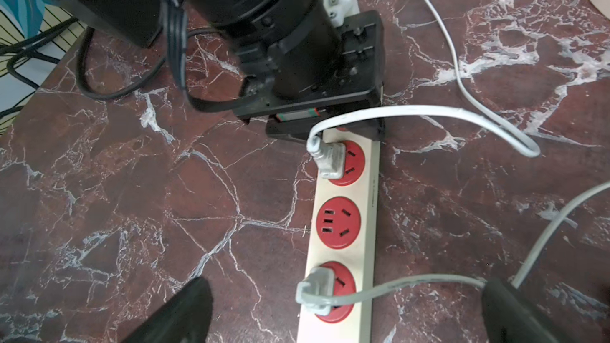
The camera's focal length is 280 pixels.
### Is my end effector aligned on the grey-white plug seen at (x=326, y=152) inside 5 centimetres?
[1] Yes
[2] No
[1]

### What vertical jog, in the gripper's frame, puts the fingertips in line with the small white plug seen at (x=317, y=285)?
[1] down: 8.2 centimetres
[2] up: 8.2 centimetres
[1]

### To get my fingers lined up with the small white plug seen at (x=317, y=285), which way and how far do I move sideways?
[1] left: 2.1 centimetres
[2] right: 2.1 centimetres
[1]

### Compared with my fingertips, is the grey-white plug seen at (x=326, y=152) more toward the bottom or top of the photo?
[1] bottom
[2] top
[2]

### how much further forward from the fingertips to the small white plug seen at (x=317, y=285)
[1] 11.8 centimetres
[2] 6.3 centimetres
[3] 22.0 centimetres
[2]

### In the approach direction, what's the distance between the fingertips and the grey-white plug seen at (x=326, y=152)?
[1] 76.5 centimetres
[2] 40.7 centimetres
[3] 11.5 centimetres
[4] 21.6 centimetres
[3]

